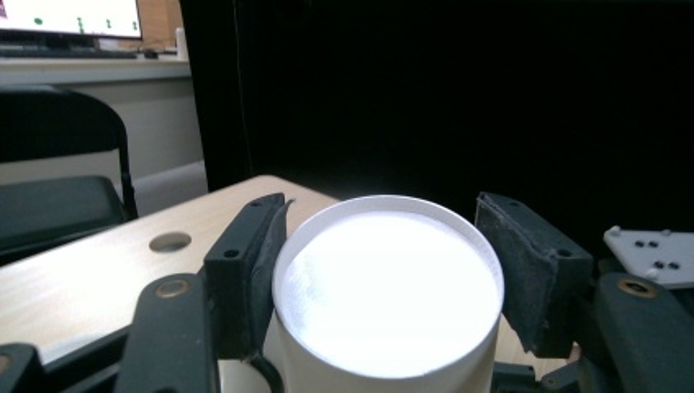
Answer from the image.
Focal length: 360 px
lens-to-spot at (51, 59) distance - 1.25 metres
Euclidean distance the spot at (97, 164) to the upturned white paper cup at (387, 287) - 1.64 metres
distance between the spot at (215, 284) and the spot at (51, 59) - 1.64 metres
